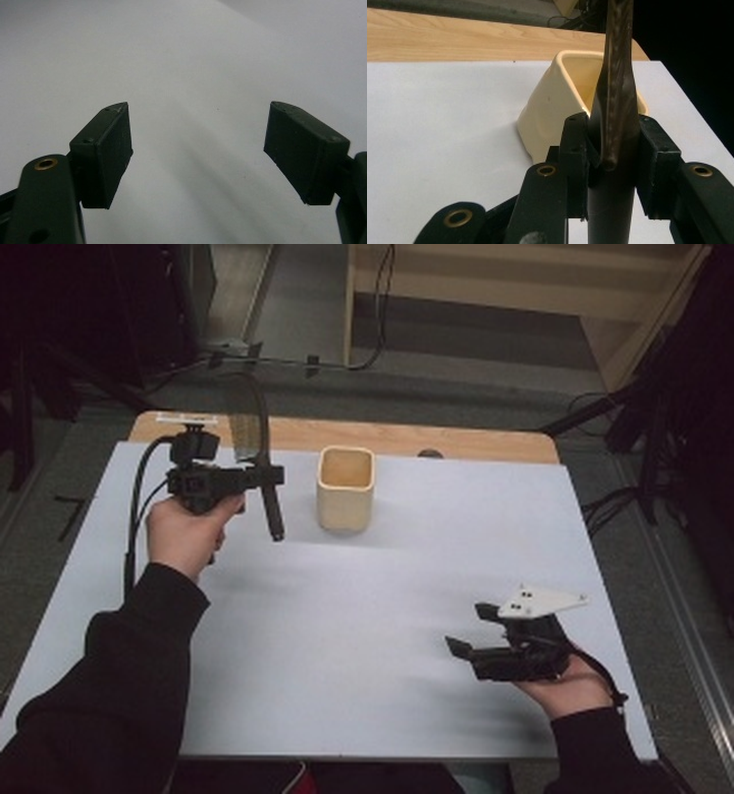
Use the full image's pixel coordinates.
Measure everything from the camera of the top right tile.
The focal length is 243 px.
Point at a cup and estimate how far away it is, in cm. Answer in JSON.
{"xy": [570, 97], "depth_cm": 19.2}
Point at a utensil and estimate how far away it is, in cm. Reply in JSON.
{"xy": [615, 108], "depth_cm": 8.1}
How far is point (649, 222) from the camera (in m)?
0.307
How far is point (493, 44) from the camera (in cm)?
35.9
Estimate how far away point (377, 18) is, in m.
0.282
